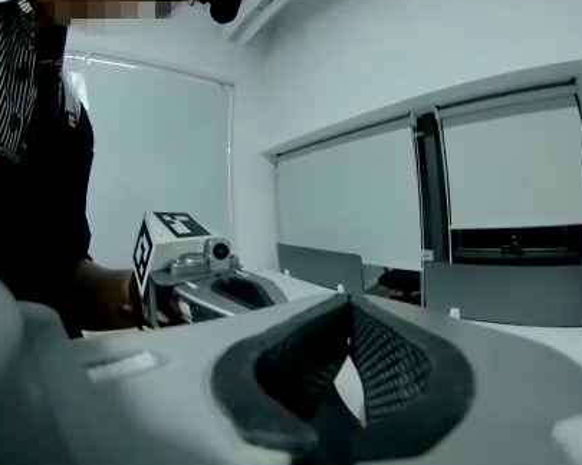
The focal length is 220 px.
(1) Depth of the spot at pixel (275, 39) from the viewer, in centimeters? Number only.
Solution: 160.8
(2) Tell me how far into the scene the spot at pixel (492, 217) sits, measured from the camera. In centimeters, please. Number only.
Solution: 74.1
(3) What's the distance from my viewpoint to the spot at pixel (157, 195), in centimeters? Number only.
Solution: 149.8
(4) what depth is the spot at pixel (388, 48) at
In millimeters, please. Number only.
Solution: 813
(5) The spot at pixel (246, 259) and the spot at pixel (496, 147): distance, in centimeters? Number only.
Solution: 190.5
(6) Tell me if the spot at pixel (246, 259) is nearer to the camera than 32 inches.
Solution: no
